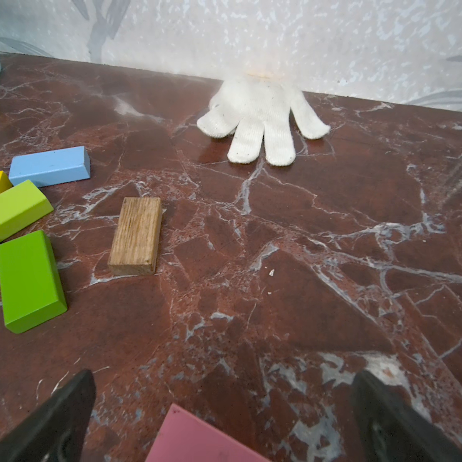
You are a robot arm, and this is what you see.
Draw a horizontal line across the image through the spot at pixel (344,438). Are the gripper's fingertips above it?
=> Yes.
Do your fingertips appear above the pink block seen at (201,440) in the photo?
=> Yes.
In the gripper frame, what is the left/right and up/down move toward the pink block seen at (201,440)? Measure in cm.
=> Left: 1.1 centimeters, then down: 5.0 centimeters.
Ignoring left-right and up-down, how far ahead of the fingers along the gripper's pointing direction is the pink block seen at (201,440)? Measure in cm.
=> 0.7 centimeters.
